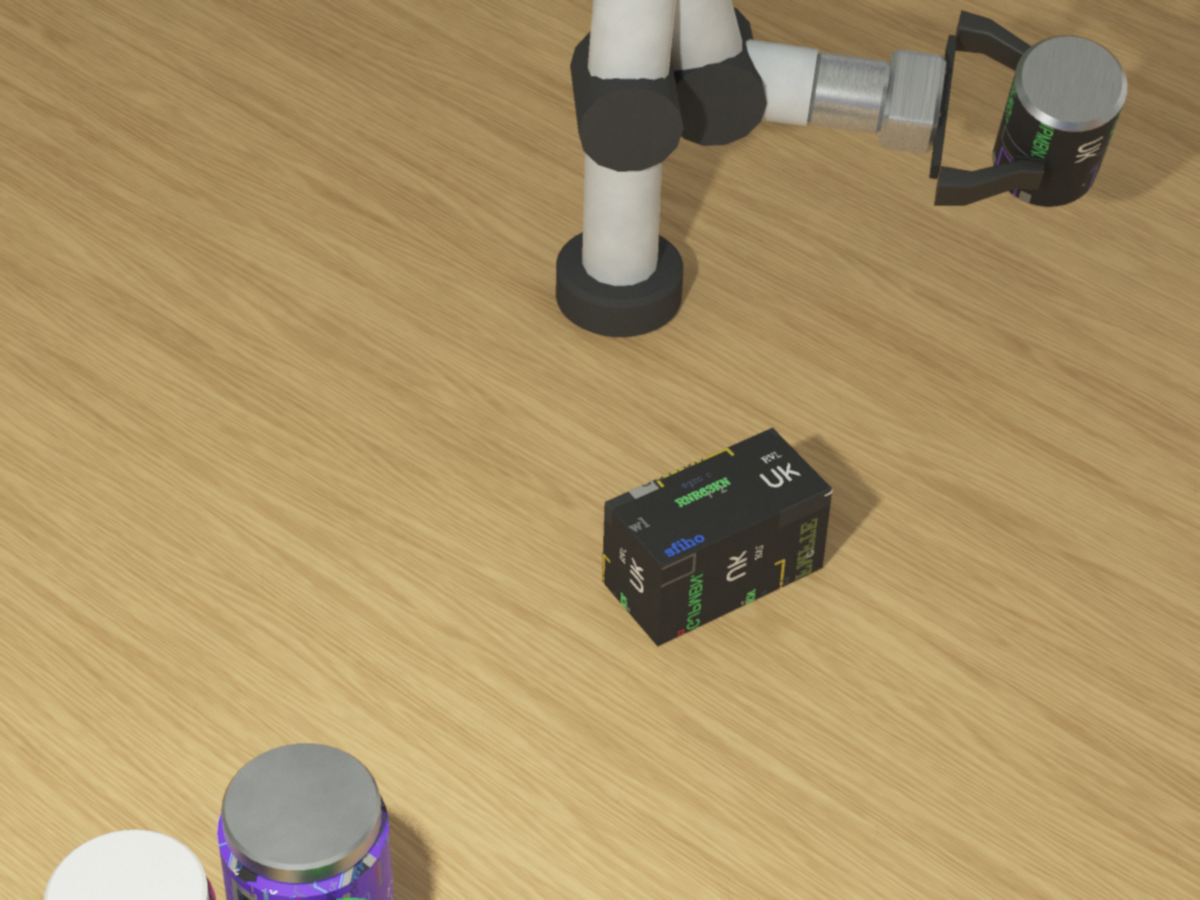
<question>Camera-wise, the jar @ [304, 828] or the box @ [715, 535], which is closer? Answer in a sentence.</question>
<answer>Of the two, the jar @ [304, 828] and the box @ [715, 535], the one nearest the camera is the jar.</answer>
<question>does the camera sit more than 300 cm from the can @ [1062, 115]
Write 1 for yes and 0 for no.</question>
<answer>0</answer>
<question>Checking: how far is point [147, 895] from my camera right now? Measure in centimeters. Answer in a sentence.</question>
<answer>In this image, the depth of point [147, 895] is roughly 122 cm.</answer>
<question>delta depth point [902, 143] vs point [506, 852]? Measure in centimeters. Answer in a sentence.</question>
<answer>The depth of point [902, 143] exceeds that of point [506, 852] by 26 cm.</answer>
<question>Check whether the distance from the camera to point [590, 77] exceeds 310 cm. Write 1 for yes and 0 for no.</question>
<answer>0</answer>
